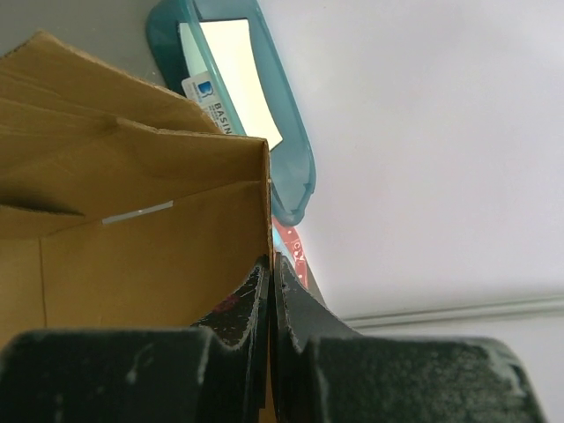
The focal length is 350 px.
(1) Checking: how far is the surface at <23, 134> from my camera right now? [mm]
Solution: 140 millimetres.
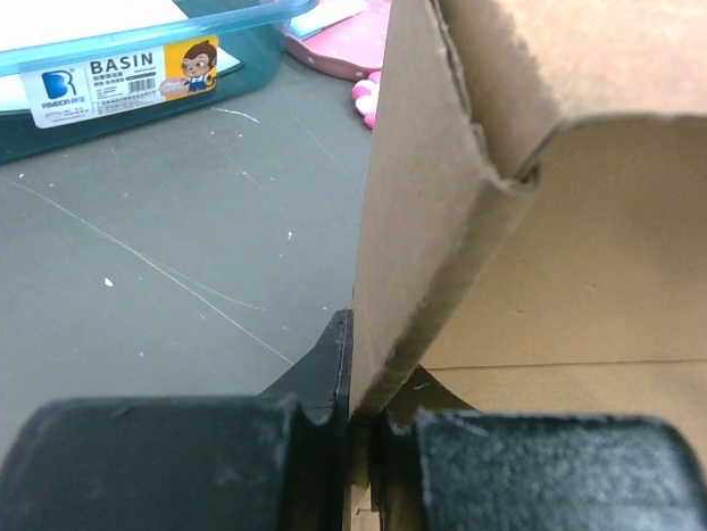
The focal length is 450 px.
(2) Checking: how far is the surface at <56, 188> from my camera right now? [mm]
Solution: 289 millimetres.
